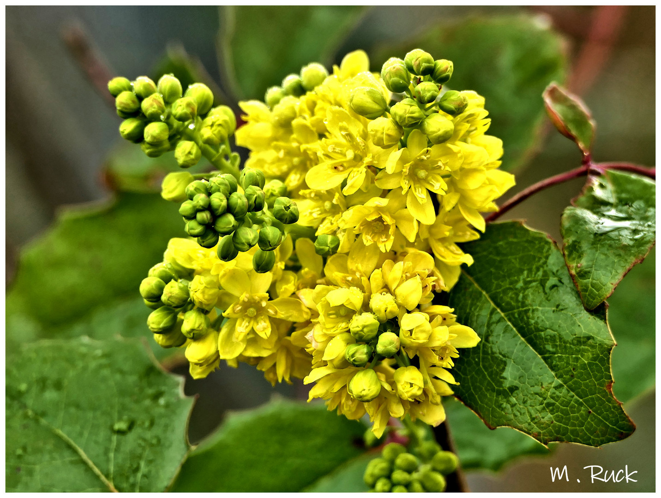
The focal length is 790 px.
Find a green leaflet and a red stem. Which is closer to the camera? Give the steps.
Green leaflet: pixel (535, 343), depth ≈ 13.9 cm
Red stem: pixel (567, 177), depth ≈ 16.0 cm
Depths: 13.9 < 16.0
Closer: green leaflet
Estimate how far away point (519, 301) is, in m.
0.142
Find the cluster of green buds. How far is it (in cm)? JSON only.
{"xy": [175, 121], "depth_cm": 14.0}
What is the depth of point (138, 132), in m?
0.139
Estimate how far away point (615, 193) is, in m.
0.155
